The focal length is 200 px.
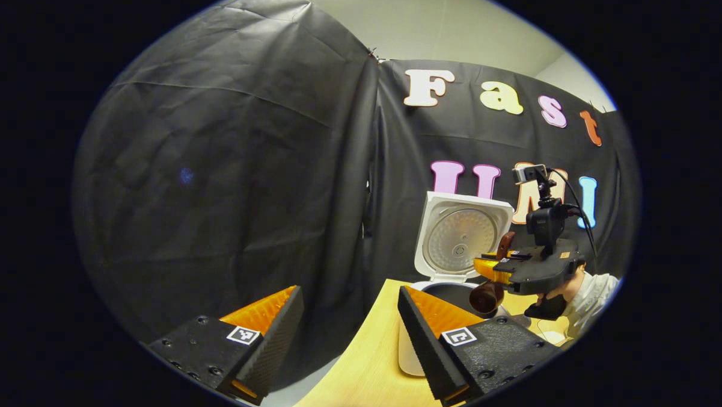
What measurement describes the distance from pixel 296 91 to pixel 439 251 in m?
0.604

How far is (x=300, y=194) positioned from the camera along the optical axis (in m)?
0.523

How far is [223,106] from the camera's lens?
252 millimetres

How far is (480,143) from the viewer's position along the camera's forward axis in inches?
28.10

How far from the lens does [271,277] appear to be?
17.54 inches

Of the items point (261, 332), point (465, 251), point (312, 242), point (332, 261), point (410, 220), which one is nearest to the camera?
point (261, 332)

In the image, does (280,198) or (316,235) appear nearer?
(280,198)

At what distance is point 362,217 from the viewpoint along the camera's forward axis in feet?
2.769

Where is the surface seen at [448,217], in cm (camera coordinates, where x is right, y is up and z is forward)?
(20.7, -3.7, 42.0)

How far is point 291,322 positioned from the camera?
0.102 metres

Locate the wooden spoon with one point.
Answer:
[487,297]

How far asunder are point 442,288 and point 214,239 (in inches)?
22.14

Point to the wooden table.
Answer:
(359,377)

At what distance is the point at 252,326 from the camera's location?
0.239 feet

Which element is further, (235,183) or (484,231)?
(484,231)

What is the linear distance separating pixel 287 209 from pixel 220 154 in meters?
0.250

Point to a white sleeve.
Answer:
[594,295]

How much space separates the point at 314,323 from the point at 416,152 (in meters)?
0.977

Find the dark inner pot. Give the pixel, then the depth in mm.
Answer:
(449, 294), 433 mm

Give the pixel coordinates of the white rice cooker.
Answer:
(409,352)

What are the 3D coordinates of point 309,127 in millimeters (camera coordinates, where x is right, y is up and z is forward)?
(-145, 251, 504)

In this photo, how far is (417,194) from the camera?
849mm
